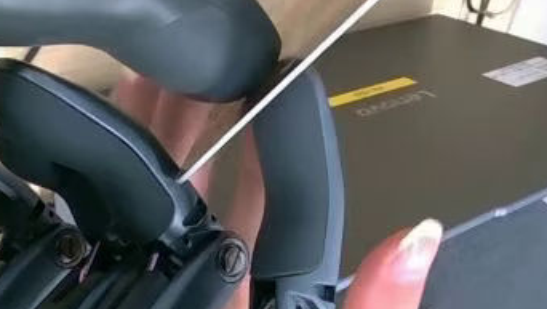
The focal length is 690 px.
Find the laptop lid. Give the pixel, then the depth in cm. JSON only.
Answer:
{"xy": [491, 133], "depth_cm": 40.4}

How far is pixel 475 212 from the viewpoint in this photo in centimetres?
32.6

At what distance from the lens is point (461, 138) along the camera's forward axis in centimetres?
39.9

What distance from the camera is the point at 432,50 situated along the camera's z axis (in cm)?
54.4

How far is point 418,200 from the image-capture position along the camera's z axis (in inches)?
13.17

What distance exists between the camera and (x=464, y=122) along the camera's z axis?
0.42 metres

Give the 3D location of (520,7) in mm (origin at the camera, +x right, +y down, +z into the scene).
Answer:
(242, -143, 689)

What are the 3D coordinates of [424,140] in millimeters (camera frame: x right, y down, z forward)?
(86, -8, 396)

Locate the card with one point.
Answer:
(328, 23)

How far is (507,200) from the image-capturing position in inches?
13.13

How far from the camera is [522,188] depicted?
13.63 inches

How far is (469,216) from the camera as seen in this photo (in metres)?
0.32
